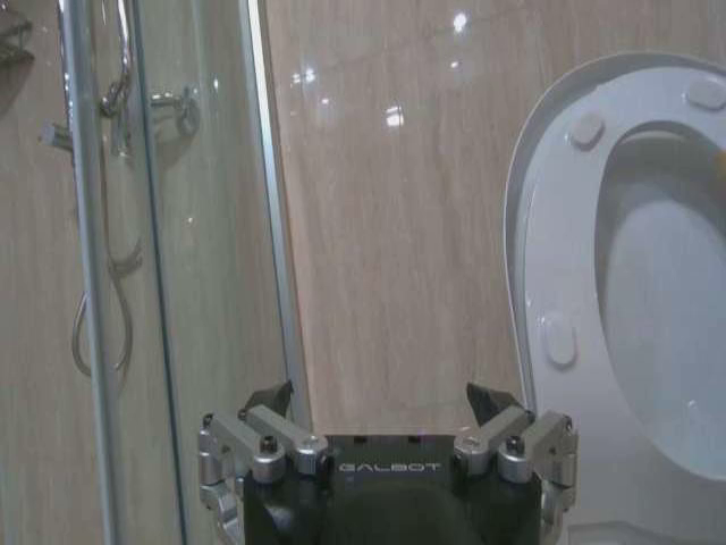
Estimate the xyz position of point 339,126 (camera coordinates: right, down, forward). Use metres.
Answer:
(-0.057, -0.264, 0.825)

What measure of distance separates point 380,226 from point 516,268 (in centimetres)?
39.2

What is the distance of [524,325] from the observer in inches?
16.09

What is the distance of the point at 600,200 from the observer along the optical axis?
1.548 feet

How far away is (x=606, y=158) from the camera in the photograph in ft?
1.436

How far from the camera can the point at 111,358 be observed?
0.381 meters

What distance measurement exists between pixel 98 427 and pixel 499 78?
0.805 meters

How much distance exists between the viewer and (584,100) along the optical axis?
1.567ft

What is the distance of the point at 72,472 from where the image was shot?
2.892ft

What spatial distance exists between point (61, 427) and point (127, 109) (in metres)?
0.771

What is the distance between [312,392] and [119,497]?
43.2 cm

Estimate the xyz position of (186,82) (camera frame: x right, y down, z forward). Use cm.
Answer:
(-27.9, -23.6, 56.9)

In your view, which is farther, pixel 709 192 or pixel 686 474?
pixel 709 192

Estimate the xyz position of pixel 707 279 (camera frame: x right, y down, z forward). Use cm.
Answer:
(42.6, -0.4, 44.8)

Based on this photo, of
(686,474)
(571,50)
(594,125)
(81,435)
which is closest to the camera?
(686,474)

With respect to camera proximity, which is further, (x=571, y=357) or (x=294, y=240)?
(x=294, y=240)

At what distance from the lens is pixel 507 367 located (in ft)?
2.365

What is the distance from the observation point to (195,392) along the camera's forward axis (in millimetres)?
502

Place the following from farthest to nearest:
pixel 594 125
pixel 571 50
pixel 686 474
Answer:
pixel 571 50 > pixel 594 125 > pixel 686 474

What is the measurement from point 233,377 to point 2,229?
0.817m

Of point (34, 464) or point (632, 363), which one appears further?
point (34, 464)

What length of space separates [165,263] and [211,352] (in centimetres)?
14.4

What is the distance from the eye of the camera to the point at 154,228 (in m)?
0.448
